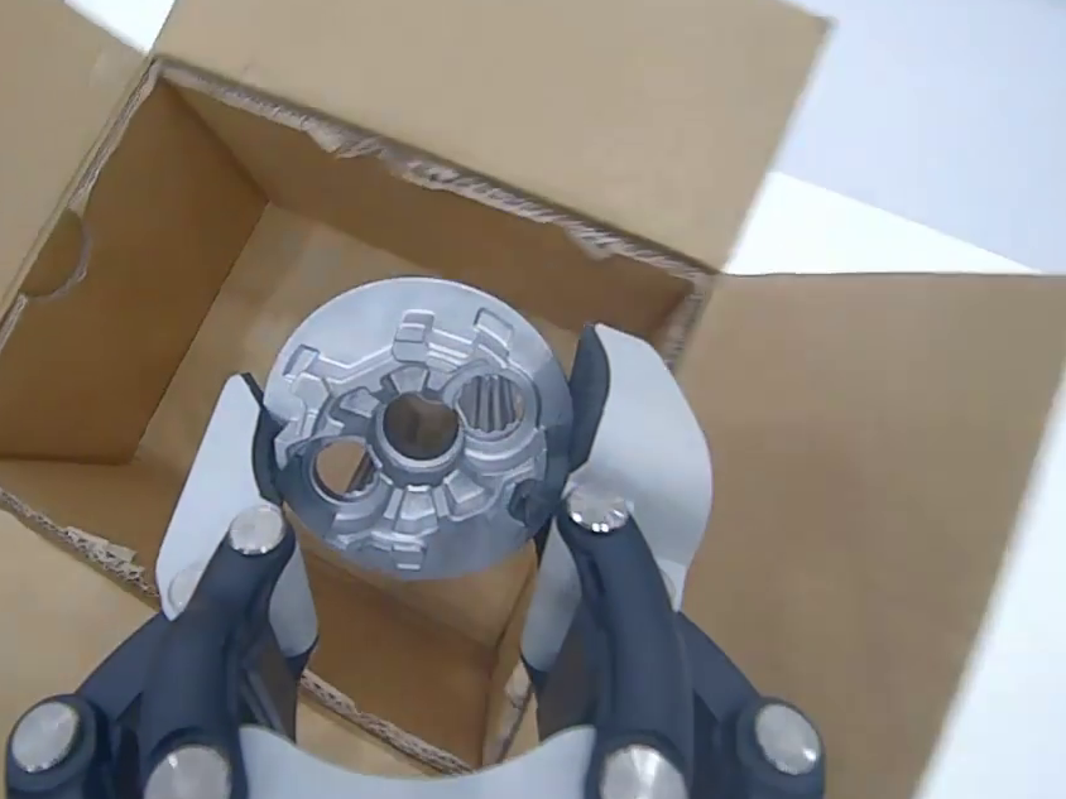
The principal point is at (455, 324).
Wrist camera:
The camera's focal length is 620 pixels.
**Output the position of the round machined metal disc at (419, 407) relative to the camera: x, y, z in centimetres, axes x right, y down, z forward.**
[-0.5, 1.2, 11.2]

